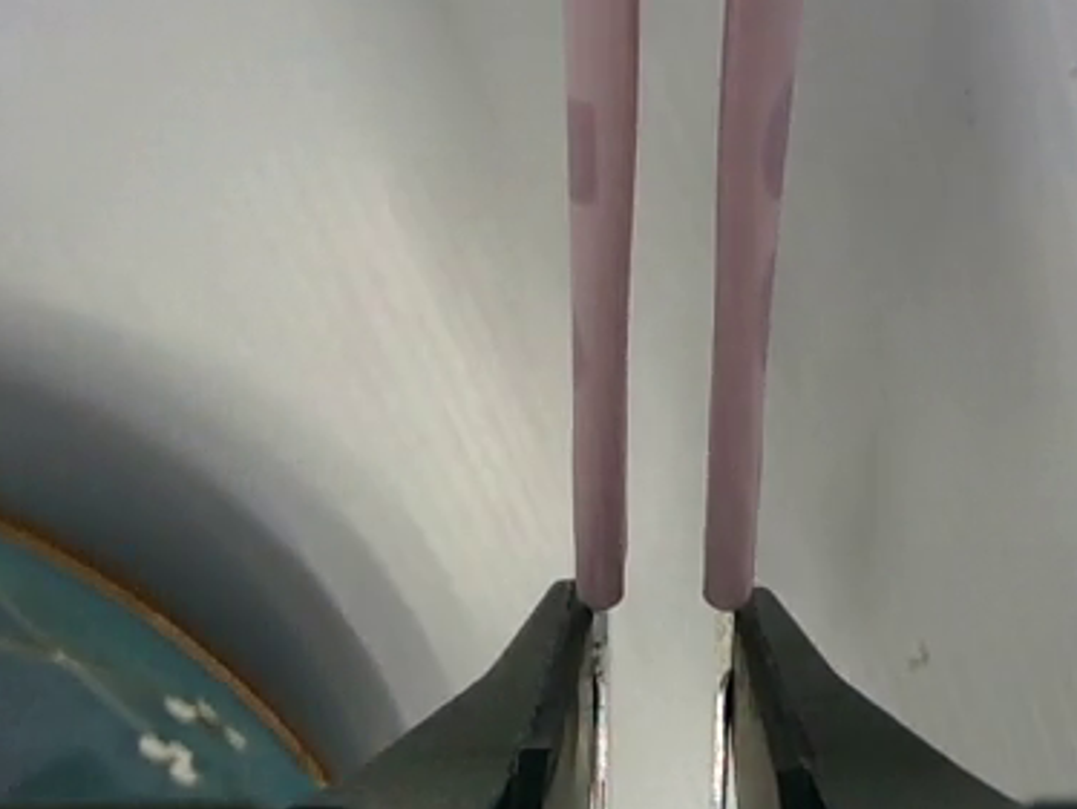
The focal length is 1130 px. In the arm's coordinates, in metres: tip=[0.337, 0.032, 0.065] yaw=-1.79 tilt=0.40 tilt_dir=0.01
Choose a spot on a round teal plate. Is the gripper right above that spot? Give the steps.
Round teal plate: at (4, 683)
Going straight down, the gripper lands at: (697, 426)
Offset right in the image ≈ -0.145 m
Offset up in the image ≈ -0.061 m
Image right, in the arm's axes = (cos(yaw), sin(yaw)) = (cos(-1.79), sin(-1.79)) = (-0.217, -0.976)
Image up, in the arm's axes = (-sin(yaw), cos(yaw)) = (0.976, -0.217)
Move = offset right × image right + offset up × image up = -0.145 × (-0.217, -0.976) + (-0.061) × (0.976, -0.217) = (-0.028, 0.155) m
Goal = tip + move = (0.337, 0.032) + (-0.028, 0.155) = (0.309, 0.187) m
Length of the move = √((-0.028)² + 0.155²) = 0.158 m
Lined up (within 0.02 m)? 0.158 ≥ 0.02, so no
